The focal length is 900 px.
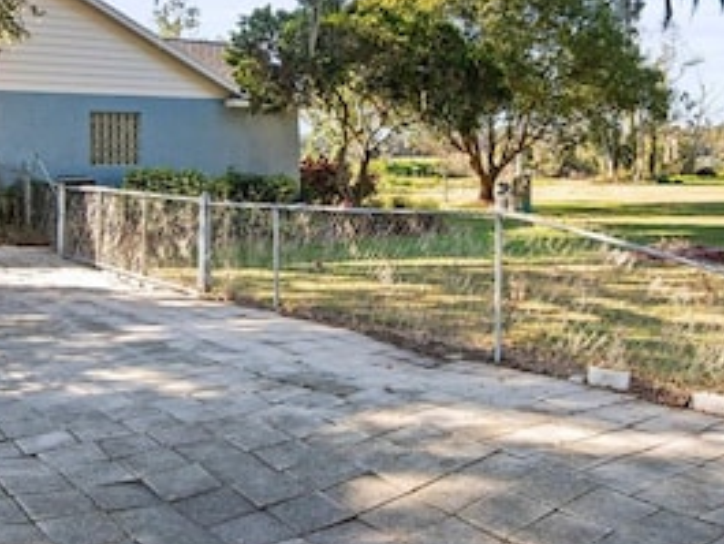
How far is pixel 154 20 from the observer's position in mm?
37075

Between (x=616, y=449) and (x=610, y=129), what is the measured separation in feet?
68.2

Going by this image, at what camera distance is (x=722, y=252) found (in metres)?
12.4

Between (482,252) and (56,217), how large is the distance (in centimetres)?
635

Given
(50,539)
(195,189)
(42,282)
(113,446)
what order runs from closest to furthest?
(50,539) < (113,446) < (42,282) < (195,189)

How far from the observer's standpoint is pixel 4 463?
152 inches

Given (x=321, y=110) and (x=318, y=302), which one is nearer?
(x=318, y=302)

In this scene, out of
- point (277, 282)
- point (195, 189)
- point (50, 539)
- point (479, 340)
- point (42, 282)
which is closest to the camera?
point (50, 539)

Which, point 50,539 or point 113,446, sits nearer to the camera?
point 50,539

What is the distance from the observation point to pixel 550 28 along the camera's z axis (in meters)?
19.7

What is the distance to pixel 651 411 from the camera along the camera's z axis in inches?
188

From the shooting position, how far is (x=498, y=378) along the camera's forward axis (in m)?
5.42

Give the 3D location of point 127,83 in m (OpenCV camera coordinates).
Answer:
(-4.55, -3.65, 16.75)

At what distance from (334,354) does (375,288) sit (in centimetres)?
255

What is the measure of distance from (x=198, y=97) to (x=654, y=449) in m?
14.9

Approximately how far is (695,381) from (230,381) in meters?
2.69

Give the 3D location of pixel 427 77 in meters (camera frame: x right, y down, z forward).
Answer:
(1.19, -3.60, 16.27)

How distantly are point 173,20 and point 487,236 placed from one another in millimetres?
31942

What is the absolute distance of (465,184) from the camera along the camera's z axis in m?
33.1

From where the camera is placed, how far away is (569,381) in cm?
536

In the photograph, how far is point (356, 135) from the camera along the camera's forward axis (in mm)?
17799

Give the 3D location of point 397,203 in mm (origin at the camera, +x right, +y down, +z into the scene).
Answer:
(744, -1541, 19616)

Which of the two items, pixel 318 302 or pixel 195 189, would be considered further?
pixel 195 189
